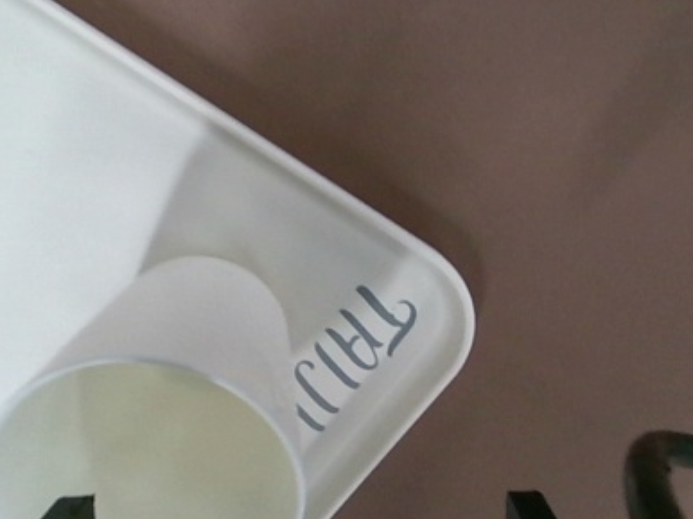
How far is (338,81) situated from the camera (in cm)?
21.4

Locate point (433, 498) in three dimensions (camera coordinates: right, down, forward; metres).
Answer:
(0.035, 0.095, 0.278)

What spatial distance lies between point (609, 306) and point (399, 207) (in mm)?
83

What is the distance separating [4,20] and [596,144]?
185 mm

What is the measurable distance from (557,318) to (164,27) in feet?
0.53

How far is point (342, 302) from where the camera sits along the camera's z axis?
0.785 feet

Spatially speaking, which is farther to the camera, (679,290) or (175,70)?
(679,290)

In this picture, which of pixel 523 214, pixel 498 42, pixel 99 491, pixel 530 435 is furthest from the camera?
pixel 530 435

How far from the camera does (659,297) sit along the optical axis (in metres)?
0.24

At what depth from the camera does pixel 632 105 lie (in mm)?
217

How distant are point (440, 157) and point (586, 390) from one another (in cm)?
10.6

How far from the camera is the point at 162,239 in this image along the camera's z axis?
231 millimetres

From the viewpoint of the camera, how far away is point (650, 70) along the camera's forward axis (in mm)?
213

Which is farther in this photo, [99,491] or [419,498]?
[419,498]

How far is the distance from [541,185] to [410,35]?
6.5 centimetres

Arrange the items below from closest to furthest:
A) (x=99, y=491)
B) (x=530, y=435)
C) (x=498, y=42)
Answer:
(x=99, y=491), (x=498, y=42), (x=530, y=435)

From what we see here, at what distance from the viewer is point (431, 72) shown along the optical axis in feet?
0.70

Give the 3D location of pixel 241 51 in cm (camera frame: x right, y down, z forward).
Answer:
(-3.2, -6.3, 21.0)

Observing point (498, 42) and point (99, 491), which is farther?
point (498, 42)

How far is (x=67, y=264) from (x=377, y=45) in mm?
126

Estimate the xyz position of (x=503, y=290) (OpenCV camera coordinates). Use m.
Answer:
(0.055, 0.011, 0.242)

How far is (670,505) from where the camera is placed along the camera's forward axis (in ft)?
0.37

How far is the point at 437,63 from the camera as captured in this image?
0.695 feet
